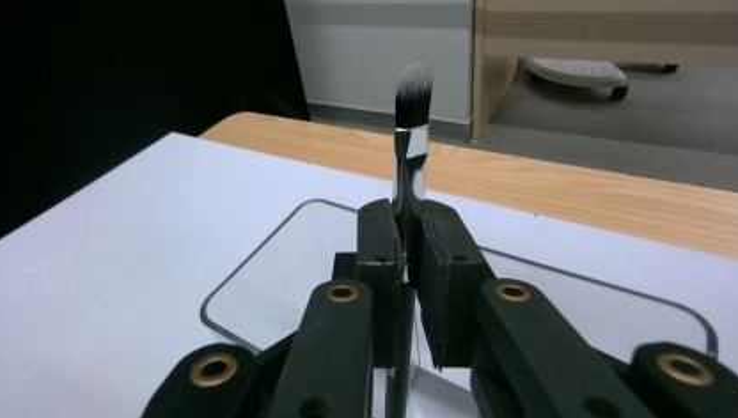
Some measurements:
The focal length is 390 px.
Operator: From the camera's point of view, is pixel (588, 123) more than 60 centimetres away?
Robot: yep
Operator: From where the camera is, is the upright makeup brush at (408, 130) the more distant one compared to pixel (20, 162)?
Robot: nope
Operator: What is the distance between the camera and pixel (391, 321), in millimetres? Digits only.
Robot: 80
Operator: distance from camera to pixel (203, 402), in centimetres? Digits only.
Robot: 4.9
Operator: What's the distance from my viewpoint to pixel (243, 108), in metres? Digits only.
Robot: 1.446
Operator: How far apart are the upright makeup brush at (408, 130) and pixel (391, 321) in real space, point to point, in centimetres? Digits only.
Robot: 4.3
